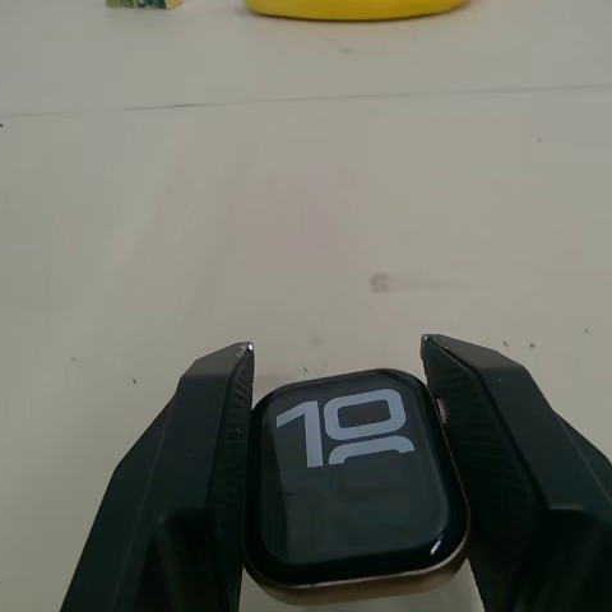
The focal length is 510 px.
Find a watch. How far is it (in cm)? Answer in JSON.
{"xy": [355, 482], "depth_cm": 7.9}
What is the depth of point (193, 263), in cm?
17.9
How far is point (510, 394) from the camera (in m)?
0.07
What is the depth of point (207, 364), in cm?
9.1
